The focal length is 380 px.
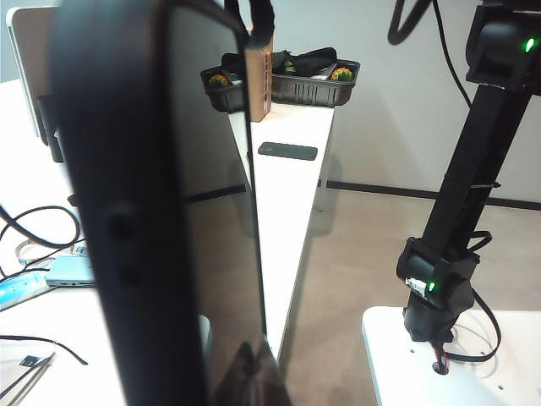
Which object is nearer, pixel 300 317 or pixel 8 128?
pixel 8 128

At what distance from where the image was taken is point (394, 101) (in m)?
2.064

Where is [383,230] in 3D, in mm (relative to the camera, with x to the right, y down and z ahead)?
(577, 145, 2095)

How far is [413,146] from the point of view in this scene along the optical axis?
2.180m

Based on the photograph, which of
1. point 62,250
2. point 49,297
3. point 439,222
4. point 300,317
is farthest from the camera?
point 300,317

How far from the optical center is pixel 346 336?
144.0 centimetres

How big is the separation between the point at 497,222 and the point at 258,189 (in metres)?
1.836

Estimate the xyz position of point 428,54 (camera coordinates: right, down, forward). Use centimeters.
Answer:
(74.6, -74.1, 191.4)

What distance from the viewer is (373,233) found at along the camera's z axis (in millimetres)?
2064

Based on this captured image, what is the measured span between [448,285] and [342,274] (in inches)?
52.28

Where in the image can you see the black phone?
[161, 212]

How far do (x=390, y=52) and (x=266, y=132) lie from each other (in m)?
1.063

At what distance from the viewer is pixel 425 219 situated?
2.214 meters

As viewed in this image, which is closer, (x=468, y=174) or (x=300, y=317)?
(x=468, y=174)

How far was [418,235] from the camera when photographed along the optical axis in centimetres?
206.0

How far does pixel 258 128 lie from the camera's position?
127.0 centimetres

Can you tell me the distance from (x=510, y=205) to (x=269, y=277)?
2.131 m

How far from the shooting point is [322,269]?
5.816 feet
